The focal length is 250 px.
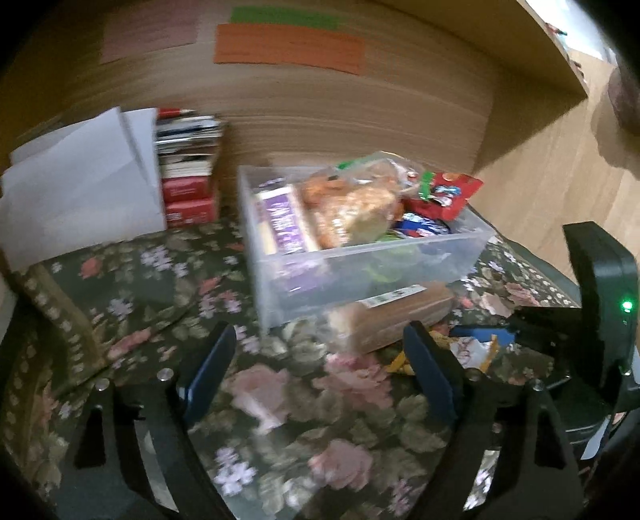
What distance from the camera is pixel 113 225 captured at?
0.19 metres

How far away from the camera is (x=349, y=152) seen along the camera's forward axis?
36.6 centimetres

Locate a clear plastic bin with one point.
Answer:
(420,256)

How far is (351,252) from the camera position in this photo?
0.516 ft

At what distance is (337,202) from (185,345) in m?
0.16

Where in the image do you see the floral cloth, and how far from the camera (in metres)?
[300,420], 0.127 metres

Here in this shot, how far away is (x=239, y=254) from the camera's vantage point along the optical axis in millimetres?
239

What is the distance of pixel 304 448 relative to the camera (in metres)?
0.11

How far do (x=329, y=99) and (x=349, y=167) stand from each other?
13.3cm

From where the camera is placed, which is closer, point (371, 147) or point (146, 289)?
point (146, 289)

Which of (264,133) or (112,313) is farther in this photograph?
(264,133)

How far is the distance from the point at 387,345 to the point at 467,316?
0.350ft

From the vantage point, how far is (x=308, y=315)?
0.648 feet

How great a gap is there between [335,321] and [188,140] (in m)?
0.21

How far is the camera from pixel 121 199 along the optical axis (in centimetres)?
18.1

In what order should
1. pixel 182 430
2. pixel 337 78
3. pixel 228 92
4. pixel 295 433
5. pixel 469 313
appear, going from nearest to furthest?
pixel 182 430
pixel 295 433
pixel 469 313
pixel 228 92
pixel 337 78

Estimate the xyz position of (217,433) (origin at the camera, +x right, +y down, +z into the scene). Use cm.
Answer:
(-5.9, 10.0, 10.7)

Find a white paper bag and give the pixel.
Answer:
(80, 192)

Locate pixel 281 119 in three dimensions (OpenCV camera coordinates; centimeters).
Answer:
(-5.5, -19.5, 30.4)

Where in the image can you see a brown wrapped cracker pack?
(400, 320)

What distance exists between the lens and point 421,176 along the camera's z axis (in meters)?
0.25
